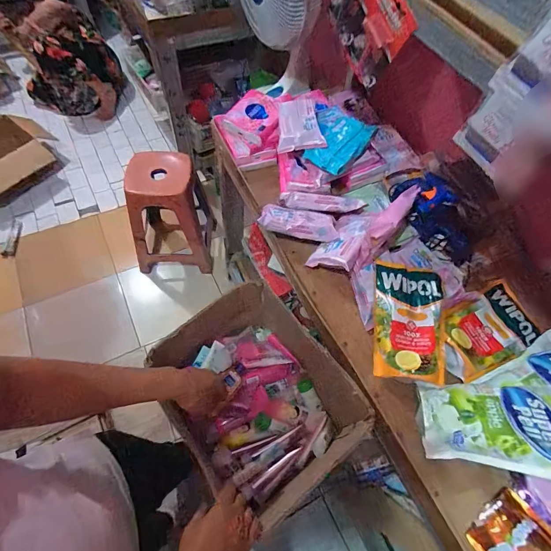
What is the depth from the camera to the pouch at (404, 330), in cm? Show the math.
Opposite edges: (409, 267), (408, 379)
Real size parallel to the image plane ~ 21.0 cm
Size in pixels = sqrt((409 - 408)**2 + (379 - 267)**2) = 112 px
Focal length ~ 340 px
Depth = focal length * real size / size in pixels = 340 * 21.0 / 112 = 63.8 cm
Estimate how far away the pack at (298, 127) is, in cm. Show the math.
Opposite edges: (303, 94), (303, 150)
Real size parallel to the image plane ~ 13.1 cm
Size in pixels = 150 - 94 = 56 px
Depth = focal length * real size / size in pixels = 340 * 13.1 / 56 = 79.5 cm
